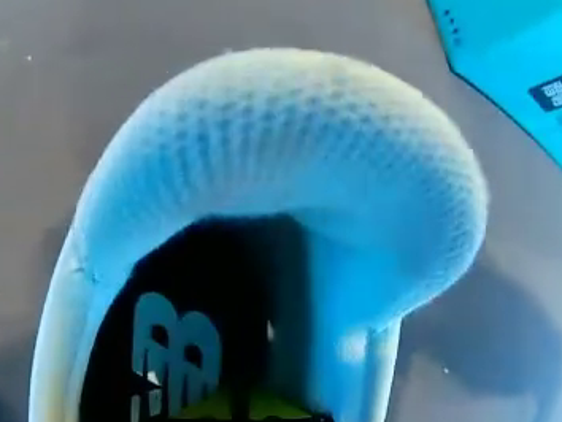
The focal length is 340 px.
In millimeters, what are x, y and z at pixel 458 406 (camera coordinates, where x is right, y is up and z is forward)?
(135, -135, 189)

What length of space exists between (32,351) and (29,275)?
0.102ft

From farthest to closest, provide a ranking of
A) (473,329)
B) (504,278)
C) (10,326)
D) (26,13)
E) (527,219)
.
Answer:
(527,219) > (504,278) > (473,329) > (26,13) > (10,326)

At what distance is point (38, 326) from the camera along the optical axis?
0.100 metres

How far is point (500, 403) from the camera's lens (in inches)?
8.56

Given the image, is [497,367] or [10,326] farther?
[497,367]

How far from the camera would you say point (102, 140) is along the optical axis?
0.125m

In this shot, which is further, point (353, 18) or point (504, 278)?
point (504, 278)

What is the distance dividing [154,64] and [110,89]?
25mm

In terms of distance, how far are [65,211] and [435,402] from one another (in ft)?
0.778

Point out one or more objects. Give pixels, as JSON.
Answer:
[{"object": "printed insole", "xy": [172, 360]}, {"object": "shoe", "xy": [283, 146]}]

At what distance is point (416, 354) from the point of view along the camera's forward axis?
176mm

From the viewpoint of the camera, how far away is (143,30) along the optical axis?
0.143m

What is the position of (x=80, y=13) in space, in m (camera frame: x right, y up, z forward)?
(-0.099, 0.110, 0.130)

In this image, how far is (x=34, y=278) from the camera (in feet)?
0.337

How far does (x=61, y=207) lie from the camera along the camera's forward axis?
0.371ft

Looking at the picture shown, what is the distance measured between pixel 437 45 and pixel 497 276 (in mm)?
207

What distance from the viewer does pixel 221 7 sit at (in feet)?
0.544
